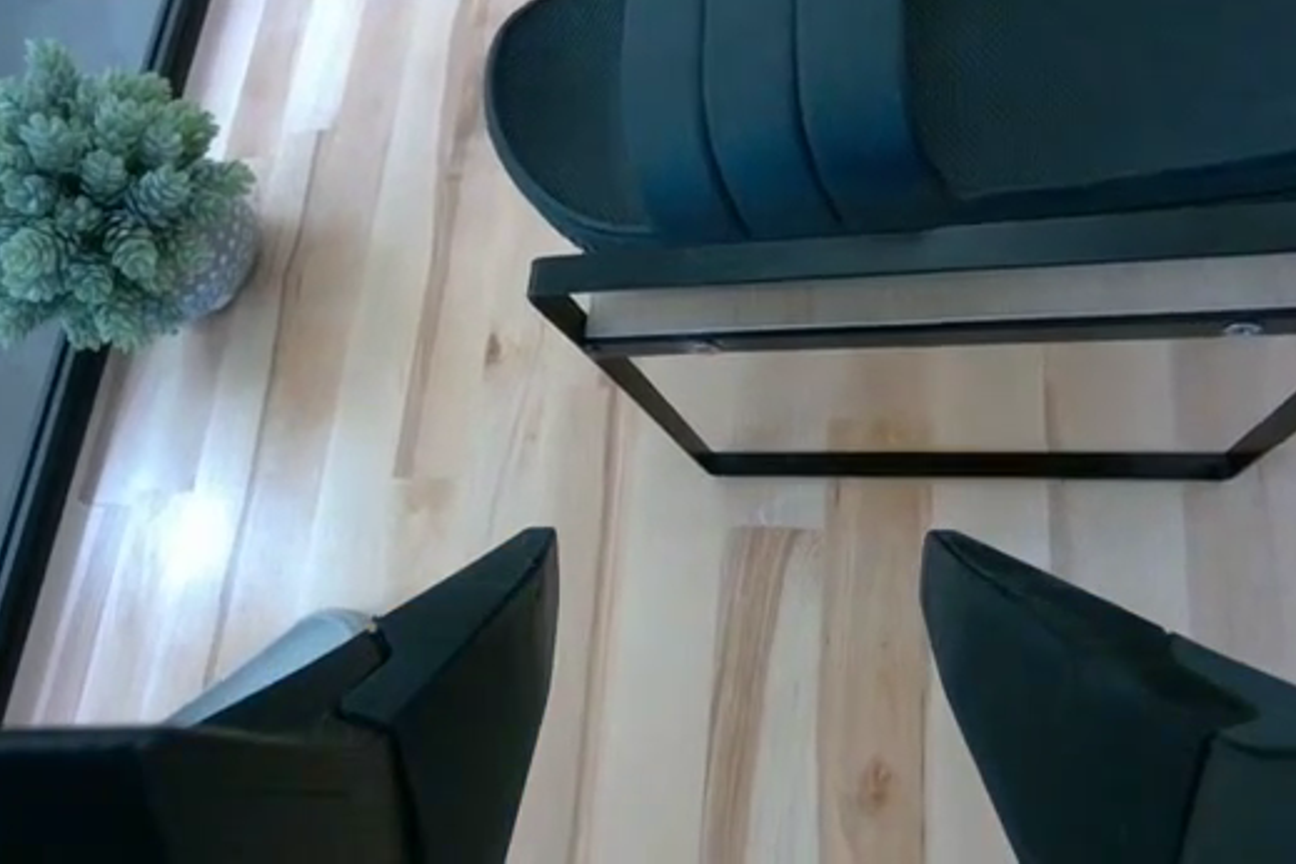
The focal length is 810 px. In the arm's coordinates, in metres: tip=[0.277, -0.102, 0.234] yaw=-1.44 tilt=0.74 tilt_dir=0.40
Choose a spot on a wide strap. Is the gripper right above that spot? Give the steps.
Wide strap: at (752, 86)
Where the gripper would land: (834, 671)
Gap right in the image ≈ 0.001 m
Gap up in the image ≈ 0.108 m
Image right, in the arm's axes = (cos(yaw), sin(yaw)) = (cos(-1.44), sin(-1.44)) = (0.130, -0.991)
Image up, in the arm's axes = (-sin(yaw), cos(yaw)) = (0.991, 0.130)
Move = gap right × image right + gap up × image up = 0.001 × (0.130, -0.991) + 0.108 × (0.991, 0.130) = (0.107, 0.013) m
Goal = tip + move = (0.277, -0.102) + (0.107, 0.013) = (0.384, -0.089) m
Distance to move = √(0.107² + 0.013²) = 0.108 m
Lined up (within 0.02 m)? 0.108 ≥ 0.02, so no
